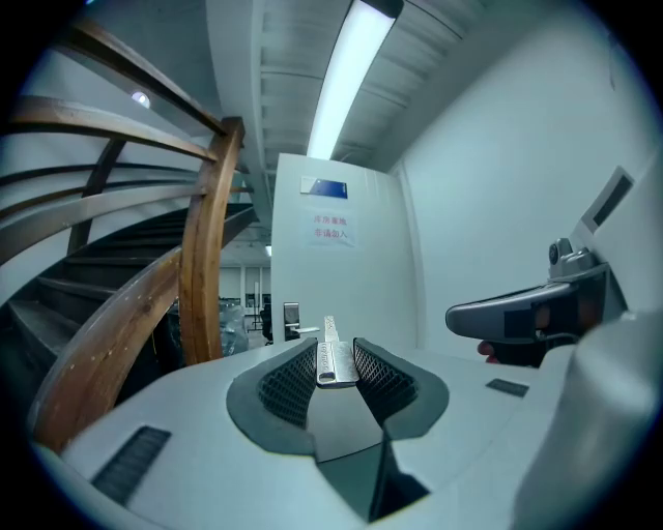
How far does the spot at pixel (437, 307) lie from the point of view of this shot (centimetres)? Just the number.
78.8
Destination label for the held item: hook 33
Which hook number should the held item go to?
The held item should go to hook 33.
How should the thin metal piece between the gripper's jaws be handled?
Grip it firmly and keep it straight.
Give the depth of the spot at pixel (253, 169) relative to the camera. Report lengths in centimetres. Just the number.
127.1
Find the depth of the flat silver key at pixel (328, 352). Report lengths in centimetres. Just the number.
9.9
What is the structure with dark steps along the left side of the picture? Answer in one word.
Staircase
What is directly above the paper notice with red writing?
A blue and white plate
